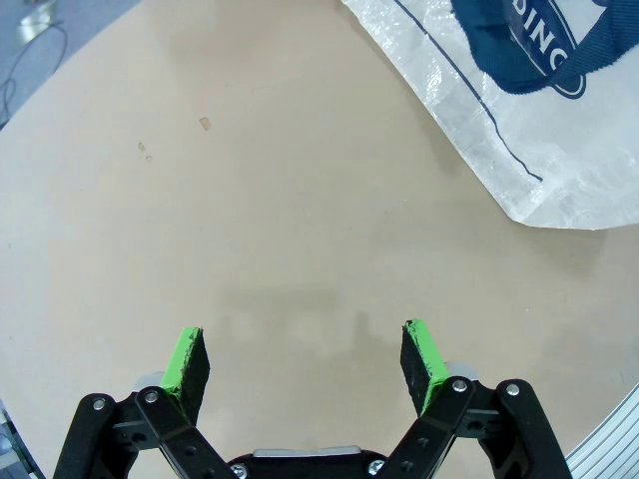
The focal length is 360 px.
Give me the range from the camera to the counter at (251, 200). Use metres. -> The z-distance from the camera to the counter at (251, 200) is 0.262 metres.
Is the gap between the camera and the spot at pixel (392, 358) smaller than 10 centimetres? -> no
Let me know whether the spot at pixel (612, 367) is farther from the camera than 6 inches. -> yes
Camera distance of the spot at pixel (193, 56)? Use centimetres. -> The spot at pixel (193, 56) is at a depth of 28.5 centimetres.
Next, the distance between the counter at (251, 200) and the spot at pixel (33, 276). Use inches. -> The distance of the counter at (251, 200) from the spot at pixel (33, 276) is about 8.8 inches.
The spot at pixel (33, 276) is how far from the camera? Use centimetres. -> The distance between the lens and the spot at pixel (33, 276) is 26.7 centimetres.
